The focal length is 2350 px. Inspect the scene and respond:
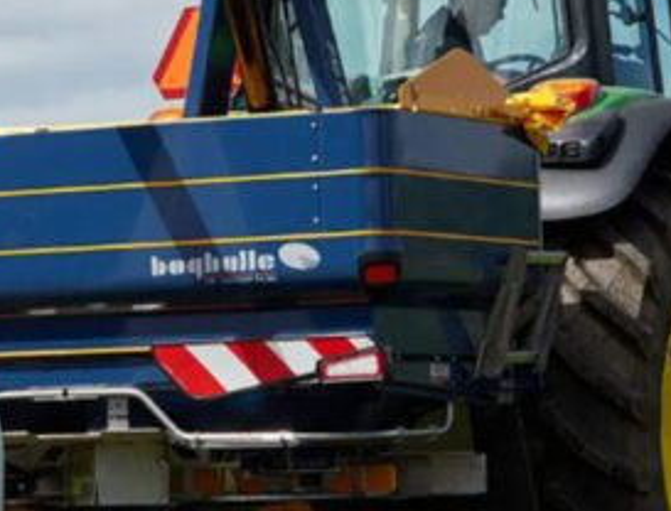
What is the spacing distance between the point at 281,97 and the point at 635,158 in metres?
1.40

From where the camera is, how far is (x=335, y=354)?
22.5 ft

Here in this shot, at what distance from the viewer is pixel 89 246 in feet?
23.5

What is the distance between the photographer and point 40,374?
289 inches

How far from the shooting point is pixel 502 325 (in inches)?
288

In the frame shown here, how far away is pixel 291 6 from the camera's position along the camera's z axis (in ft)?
27.1

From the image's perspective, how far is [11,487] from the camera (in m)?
7.62

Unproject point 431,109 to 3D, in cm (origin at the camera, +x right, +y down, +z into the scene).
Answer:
(29, -44, 707)

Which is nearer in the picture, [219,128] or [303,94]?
[219,128]

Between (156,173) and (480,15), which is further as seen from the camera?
(480,15)

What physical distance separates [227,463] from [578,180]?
159cm

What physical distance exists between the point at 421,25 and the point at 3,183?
196 centimetres

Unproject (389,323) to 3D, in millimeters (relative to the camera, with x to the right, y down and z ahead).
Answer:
(158, 197, 6857)

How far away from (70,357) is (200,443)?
0.55 m

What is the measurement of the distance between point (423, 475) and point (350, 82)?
5.88ft

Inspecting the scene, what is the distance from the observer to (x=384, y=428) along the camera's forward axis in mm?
7143

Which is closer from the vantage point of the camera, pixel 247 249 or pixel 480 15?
pixel 247 249

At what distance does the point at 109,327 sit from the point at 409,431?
0.98 meters

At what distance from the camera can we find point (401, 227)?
22.3 feet

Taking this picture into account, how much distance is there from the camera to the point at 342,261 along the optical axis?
6779 millimetres

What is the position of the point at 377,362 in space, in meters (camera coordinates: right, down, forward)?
(0.12, 0.31, 6.78)
